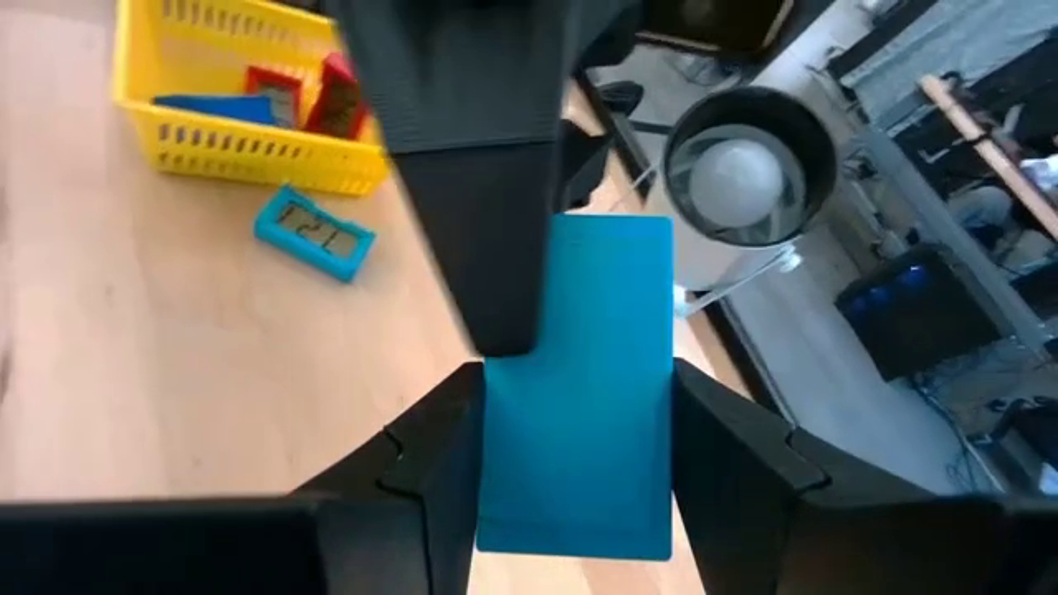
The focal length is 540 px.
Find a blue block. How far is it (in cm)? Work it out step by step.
Position in the image: (579, 402)
Edge pixels: (573, 554), (582, 215)
Span in pixels = √((582 - 573)² + (554 - 215)²) = 339 px
Physical span ≈ 5.8 cm
Distance = focal length · physical span / span in pixels = 540 · 5.8 / 339 = 9.2 cm
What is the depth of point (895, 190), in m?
2.69
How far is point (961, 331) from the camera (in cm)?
222.0
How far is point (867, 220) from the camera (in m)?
2.87
